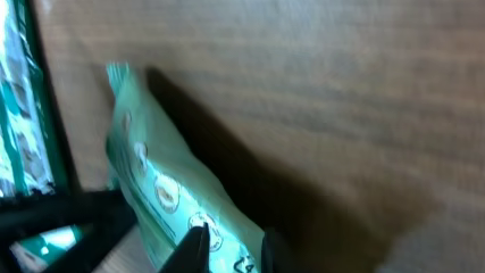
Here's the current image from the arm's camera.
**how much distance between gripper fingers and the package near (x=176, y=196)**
3.9 cm

